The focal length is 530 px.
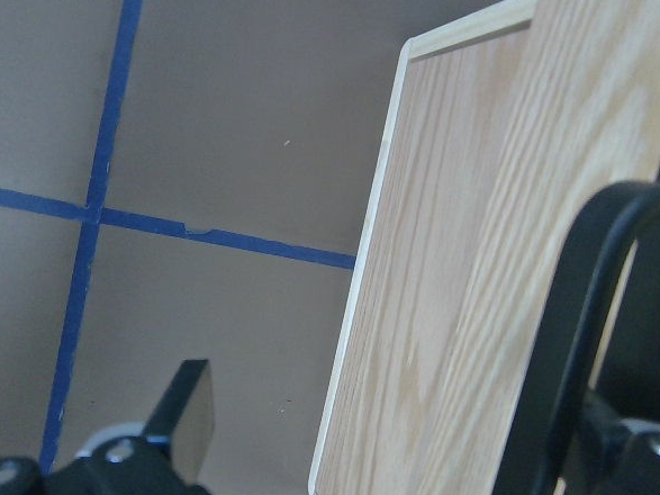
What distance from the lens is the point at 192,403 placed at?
124 millimetres

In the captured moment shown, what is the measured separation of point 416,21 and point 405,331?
0.675ft

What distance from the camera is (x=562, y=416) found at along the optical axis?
11.3cm

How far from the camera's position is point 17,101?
29.3 cm

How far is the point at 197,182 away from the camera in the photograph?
0.33 meters

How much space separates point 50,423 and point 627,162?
1.138 feet

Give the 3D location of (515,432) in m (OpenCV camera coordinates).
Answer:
(0.043, 0.043, 0.122)

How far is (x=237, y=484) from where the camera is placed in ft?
1.24

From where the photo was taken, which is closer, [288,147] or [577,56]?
[577,56]

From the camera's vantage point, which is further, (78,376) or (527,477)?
(78,376)

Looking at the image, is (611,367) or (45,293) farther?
(45,293)

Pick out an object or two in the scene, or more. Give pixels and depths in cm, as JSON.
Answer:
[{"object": "handle", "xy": [575, 349], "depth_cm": 11.0}]

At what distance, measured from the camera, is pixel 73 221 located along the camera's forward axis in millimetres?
314

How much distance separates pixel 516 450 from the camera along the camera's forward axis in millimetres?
121

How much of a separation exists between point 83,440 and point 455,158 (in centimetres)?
29.1

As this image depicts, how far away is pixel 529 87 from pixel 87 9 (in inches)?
9.48

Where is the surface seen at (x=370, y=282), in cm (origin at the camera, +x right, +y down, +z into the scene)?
(2.6, 2.3, 34.4)

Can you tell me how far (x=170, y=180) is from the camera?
0.33 m
